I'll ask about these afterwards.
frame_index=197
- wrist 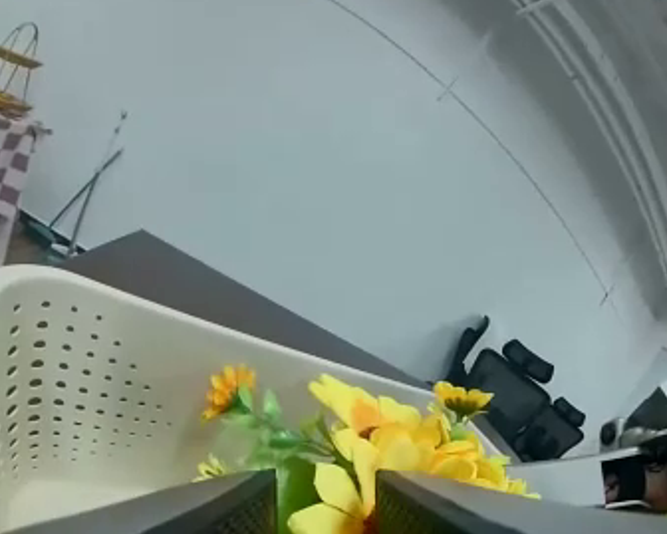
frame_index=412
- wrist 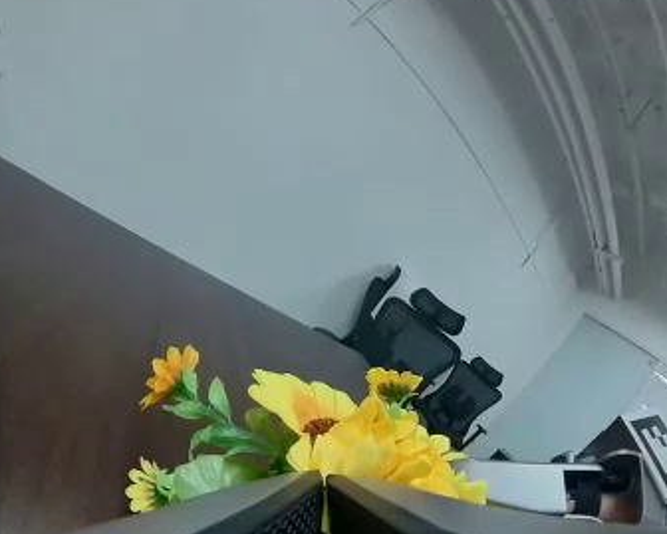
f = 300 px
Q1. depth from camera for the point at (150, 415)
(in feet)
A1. About 0.7 ft

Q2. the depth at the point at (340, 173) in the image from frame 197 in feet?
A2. About 5.4 ft

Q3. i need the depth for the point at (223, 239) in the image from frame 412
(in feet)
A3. About 5.1 ft

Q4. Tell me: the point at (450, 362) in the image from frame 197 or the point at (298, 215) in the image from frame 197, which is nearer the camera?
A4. The point at (298, 215) in the image from frame 197

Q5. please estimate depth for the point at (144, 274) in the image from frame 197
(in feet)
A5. About 1.4 ft

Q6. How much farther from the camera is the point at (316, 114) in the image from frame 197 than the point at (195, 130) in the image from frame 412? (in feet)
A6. 0.7 ft

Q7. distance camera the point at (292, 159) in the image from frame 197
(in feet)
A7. About 5.2 ft

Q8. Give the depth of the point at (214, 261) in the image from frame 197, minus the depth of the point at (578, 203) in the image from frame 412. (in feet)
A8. -2.8 ft

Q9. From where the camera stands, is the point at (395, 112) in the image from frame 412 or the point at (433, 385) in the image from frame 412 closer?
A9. The point at (395, 112) in the image from frame 412

